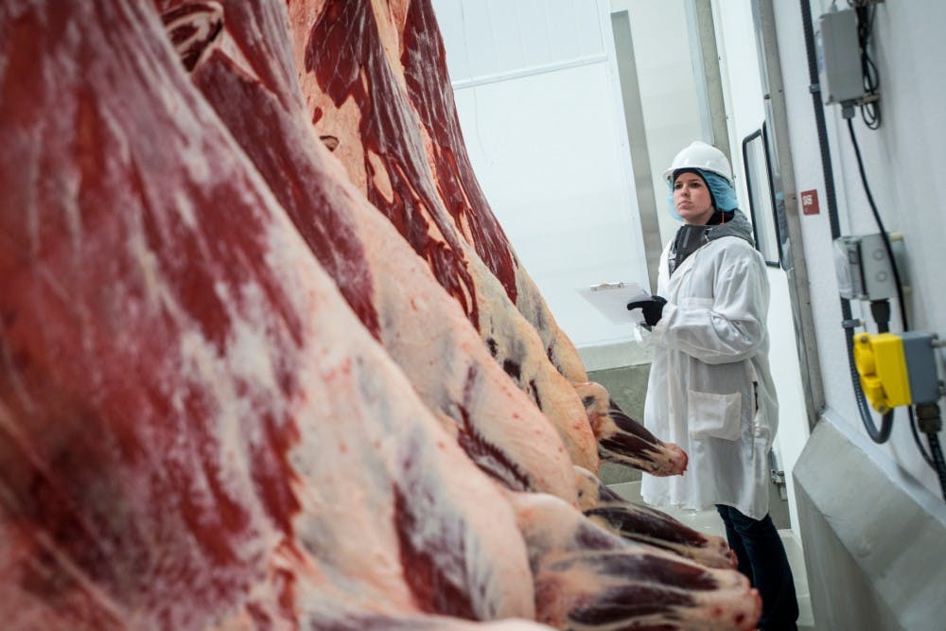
**depth from camera for point column 597, row 132
Options: 7.06 meters | 14.72 meters | 3.38 meters**
7.06 meters

**How far does the yellow electrical switch box seen at column 882, row 370 sit from the electrical box seen at column 839, row 58?
Options: 0.41 meters | 0.80 meters**
0.80 meters

**Distance of the white paper on clipboard from the lens?
Options: 2.89 meters | 1.72 meters | 4.88 meters | 1.02 meters**
4.88 meters

**Give me the depth of the electrical box seen at column 839, row 58.
Options: 3.47 meters | 1.66 meters | 0.38 meters | 0.80 meters**
3.47 meters

